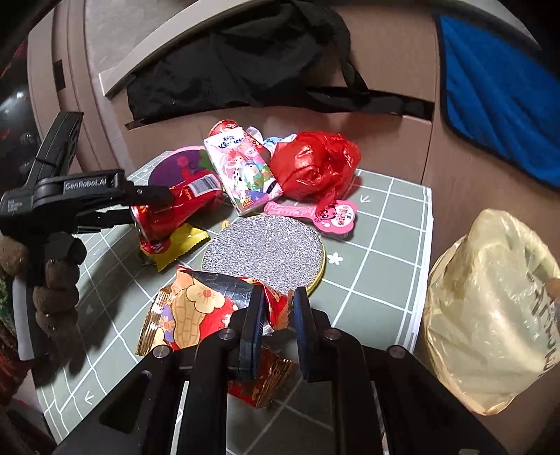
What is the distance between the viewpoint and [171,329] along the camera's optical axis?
0.104 metres

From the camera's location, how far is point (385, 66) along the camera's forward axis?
18.0 centimetres

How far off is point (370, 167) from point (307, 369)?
29.8cm

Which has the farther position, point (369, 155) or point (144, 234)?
point (369, 155)

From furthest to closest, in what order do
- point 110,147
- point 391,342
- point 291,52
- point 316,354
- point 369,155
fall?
point 110,147, point 369,155, point 291,52, point 391,342, point 316,354

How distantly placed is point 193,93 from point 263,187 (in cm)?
29.5

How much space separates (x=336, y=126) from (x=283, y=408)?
328mm

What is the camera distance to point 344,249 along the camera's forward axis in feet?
0.628

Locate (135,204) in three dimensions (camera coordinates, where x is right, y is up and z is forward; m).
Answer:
(-0.126, 0.028, 0.158)

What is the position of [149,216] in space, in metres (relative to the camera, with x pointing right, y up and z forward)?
(-0.123, 0.019, 0.178)

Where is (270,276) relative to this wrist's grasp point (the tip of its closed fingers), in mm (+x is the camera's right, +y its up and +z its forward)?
(-8, 5, 39)

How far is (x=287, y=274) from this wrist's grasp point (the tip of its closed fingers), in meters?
0.039

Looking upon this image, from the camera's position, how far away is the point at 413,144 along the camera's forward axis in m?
0.230

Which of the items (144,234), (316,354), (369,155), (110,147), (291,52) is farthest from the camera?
(110,147)

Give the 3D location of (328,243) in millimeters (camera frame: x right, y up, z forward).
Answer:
(46, -6, 199)

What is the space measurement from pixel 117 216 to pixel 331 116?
31.4cm

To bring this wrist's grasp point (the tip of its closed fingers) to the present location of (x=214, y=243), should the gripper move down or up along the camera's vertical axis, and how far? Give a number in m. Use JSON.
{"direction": "up", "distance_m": 0.030}

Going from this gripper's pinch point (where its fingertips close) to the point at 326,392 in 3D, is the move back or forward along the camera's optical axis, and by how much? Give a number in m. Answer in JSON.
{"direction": "back", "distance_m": 0.024}

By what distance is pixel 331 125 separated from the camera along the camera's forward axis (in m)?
0.278

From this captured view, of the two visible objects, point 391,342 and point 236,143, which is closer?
point 391,342

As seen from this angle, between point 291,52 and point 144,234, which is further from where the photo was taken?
point 291,52

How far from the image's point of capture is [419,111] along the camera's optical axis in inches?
7.84

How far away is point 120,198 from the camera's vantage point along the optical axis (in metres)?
0.138

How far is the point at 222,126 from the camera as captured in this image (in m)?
0.258

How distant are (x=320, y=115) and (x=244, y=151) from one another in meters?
0.133

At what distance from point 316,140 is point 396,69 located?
0.497ft

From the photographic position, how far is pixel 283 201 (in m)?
0.256
